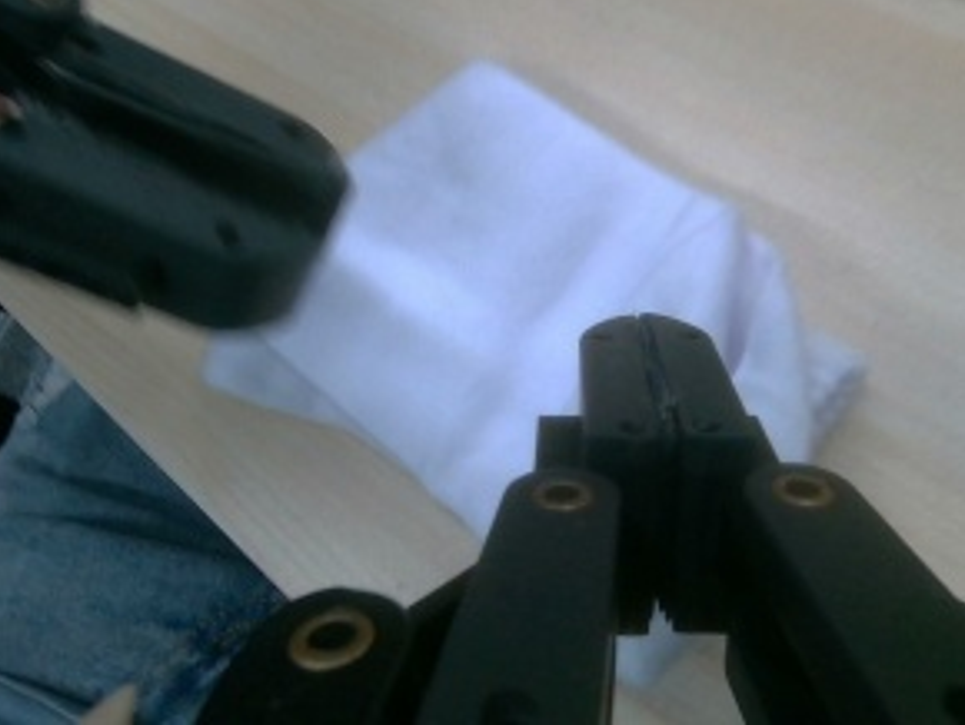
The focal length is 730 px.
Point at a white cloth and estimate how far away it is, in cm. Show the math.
Position in the image: (517, 234)
Endpoints: (450, 503), (653, 167)
Size in the image = sqrt((653 - 450)^2 + (503 - 167)^2) = 393 px
Real size: about 8.4 cm
Depth = focal length * real size / size in the image = 730 * 8.4 / 393 = 15.6 cm
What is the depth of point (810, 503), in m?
0.067
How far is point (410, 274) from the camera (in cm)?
16.3
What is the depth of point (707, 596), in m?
0.076
